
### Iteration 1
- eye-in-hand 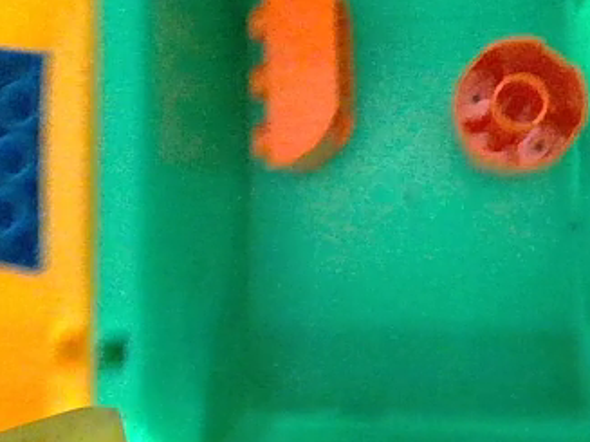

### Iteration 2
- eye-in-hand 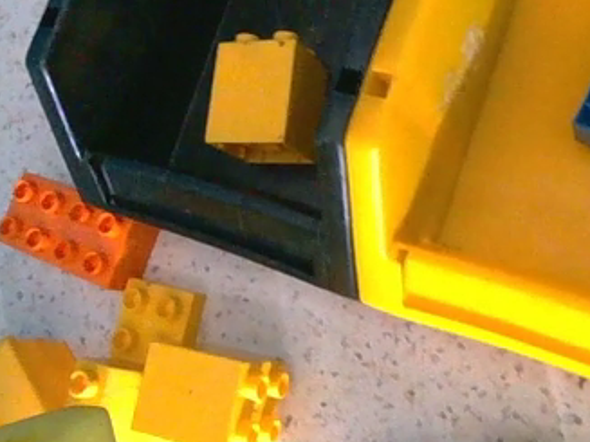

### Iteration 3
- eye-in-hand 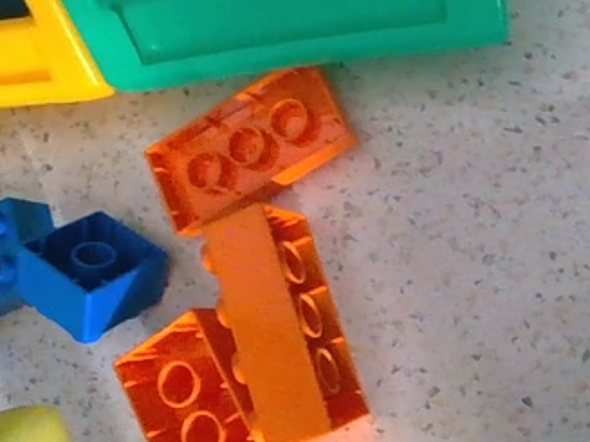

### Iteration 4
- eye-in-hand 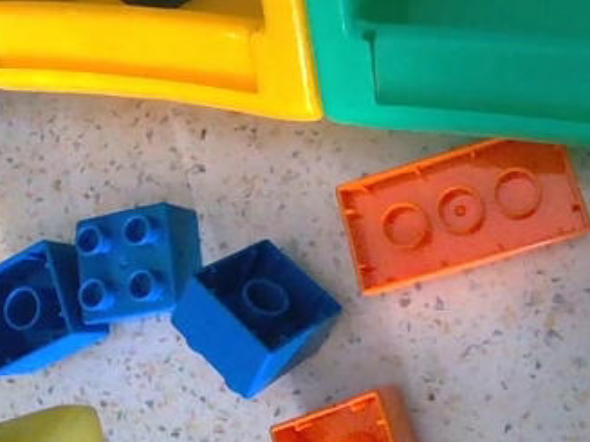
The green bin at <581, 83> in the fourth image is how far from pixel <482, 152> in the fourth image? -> 4.0 cm
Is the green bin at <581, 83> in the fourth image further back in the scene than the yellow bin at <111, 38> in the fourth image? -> No
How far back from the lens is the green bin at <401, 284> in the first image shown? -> 21.0 cm
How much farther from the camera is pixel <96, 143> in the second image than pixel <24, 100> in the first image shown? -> 5.0 cm
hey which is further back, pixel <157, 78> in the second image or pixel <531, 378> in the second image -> Pixel <157, 78> in the second image
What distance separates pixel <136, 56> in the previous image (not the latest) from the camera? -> 20.8 cm
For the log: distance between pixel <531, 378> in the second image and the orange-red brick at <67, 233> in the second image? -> 18.7 cm
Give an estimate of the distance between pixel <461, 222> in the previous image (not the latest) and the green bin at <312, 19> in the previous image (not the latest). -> 7.2 cm
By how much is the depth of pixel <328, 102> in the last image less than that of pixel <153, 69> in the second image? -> 9.6 cm
